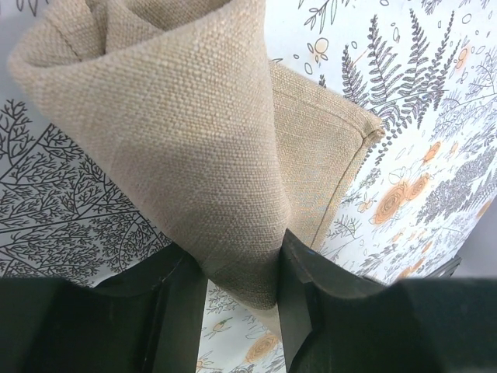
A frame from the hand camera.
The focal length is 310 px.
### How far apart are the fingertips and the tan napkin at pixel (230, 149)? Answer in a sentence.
The gap between the jaw tips and the tan napkin at pixel (230, 149) is about 6.8 cm.

